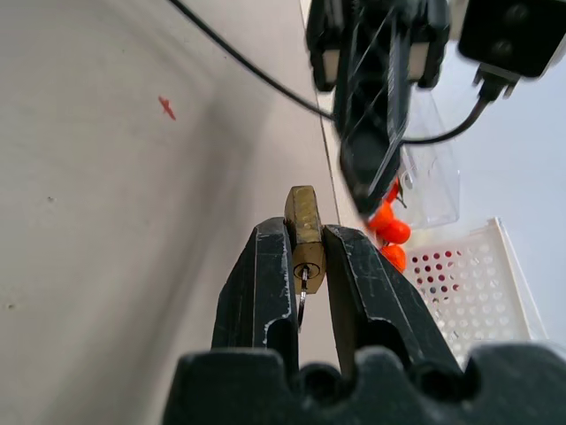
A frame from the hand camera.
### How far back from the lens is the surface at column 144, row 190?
0.18 m

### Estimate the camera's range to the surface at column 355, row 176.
0.12 m

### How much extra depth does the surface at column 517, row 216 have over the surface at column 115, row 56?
0.38 m

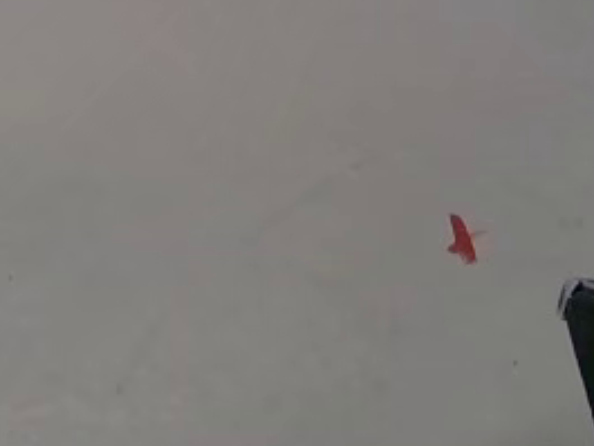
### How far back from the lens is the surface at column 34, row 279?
0.20 m

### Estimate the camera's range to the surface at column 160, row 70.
0.25 m

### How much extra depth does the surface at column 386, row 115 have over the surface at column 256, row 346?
0.05 m

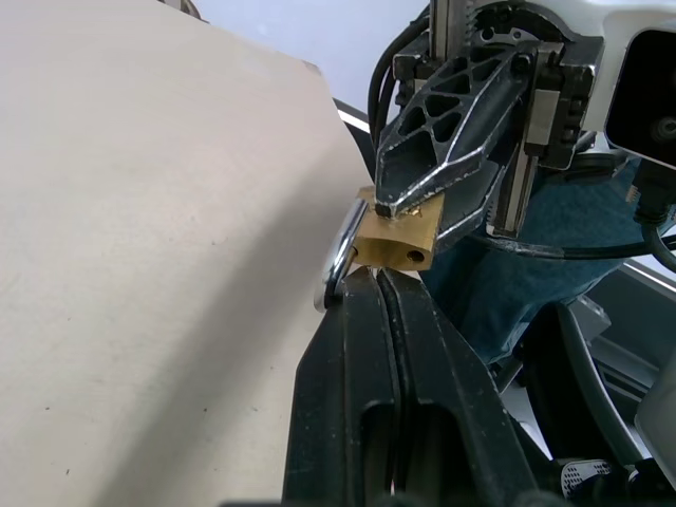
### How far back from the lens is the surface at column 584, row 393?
0.40 m

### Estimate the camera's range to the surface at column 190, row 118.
0.31 m

